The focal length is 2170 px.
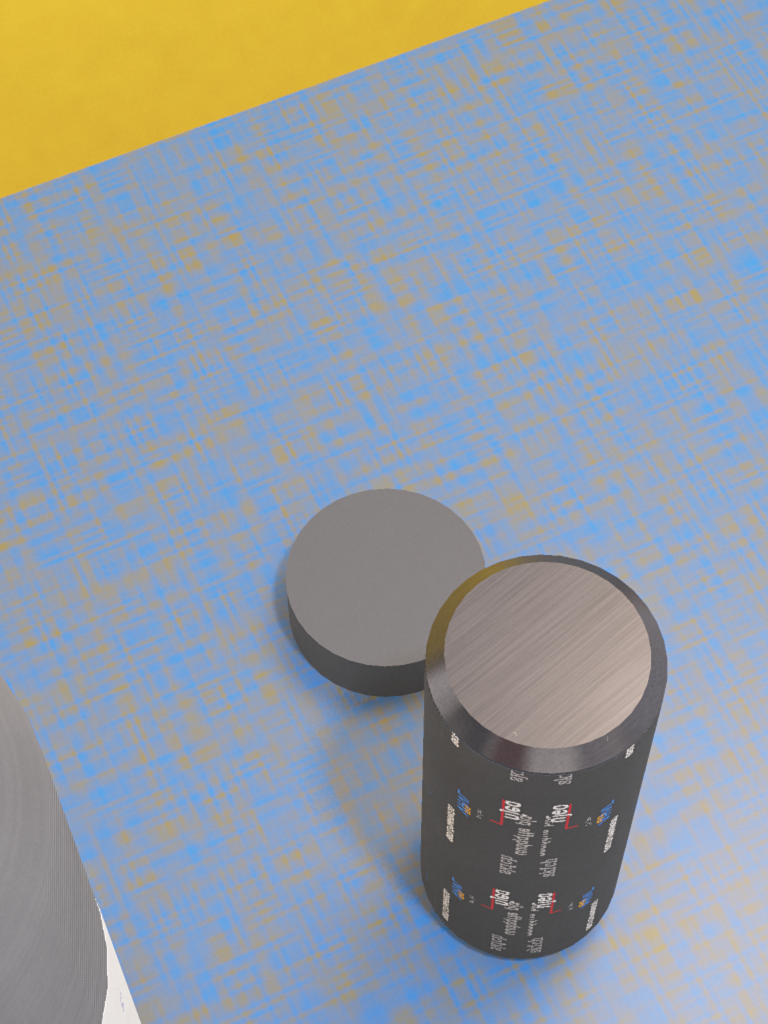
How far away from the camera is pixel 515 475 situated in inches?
25.54

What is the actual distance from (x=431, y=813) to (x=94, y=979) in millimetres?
143

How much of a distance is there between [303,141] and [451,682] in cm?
29.4

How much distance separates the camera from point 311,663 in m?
0.616

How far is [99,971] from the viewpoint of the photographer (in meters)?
0.403

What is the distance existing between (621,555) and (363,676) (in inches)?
3.47

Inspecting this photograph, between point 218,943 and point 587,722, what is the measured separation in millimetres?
161

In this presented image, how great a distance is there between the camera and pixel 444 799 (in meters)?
0.505

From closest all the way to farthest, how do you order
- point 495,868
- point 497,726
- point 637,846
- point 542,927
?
point 497,726, point 495,868, point 542,927, point 637,846

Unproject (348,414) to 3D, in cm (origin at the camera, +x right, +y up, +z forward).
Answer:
(-1.1, 3.0, 66.0)

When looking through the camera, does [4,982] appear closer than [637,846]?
Yes

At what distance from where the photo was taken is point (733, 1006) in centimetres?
56.9

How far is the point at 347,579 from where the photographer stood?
1.997ft

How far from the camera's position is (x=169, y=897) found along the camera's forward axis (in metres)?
0.584

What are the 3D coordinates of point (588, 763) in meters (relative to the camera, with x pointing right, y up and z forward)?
(0.044, -0.054, 0.462)

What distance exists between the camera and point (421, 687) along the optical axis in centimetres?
61.2

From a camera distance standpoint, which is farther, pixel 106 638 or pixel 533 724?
pixel 106 638
